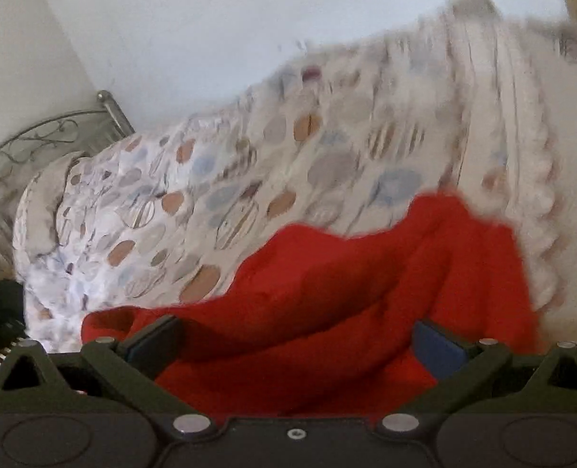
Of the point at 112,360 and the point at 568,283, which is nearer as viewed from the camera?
the point at 112,360

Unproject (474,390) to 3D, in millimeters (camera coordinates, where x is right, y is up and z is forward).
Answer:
(42, -35, 67)

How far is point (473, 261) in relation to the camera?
0.601 feet

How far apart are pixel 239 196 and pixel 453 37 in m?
0.470

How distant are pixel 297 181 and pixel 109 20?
1.779 metres

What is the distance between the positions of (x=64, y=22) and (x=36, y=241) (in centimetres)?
157.1

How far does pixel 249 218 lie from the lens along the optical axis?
1.592 feet

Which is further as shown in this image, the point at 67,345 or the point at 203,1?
the point at 203,1

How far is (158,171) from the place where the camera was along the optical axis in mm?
785

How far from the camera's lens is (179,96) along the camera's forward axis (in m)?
1.708

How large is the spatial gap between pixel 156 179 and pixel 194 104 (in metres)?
1.096

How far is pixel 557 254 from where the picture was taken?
0.662ft

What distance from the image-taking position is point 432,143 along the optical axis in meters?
0.402

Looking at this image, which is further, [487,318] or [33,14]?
[33,14]

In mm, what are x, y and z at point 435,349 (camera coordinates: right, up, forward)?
(48, -38, 105)

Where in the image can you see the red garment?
[341,288]

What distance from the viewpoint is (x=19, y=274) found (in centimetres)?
96.7

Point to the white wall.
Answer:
[245, 3]

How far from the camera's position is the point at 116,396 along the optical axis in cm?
6.6
